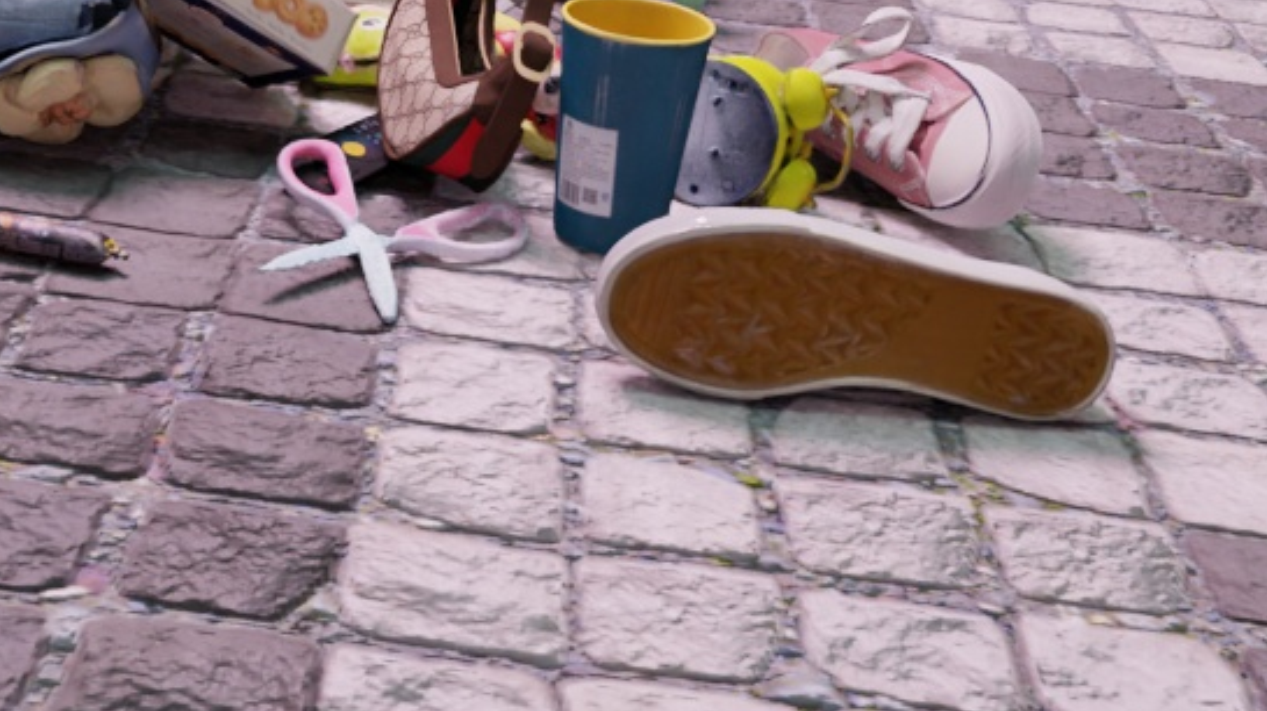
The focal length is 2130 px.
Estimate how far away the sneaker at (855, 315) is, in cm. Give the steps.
Opposite edges: (595, 292), (1111, 332)
True size across the view ≈ 23.7 cm
Apparent size = √((1111 − 595)² + (332 − 292)²) = 518 px
Distance from the camera = focal length × true size ÷ apparent size = 2130 × 23.7 ÷ 518 = 97.5 cm
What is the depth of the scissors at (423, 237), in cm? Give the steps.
Opposite edges: (278, 153), (524, 246)
True size across the view ≈ 13.2 cm
Apparent size = √((524 − 278)² + (246 − 153)²) = 263 px
Distance from the camera = focal length × true size ÷ apparent size = 2130 × 13.2 ÷ 263 = 106.9 cm
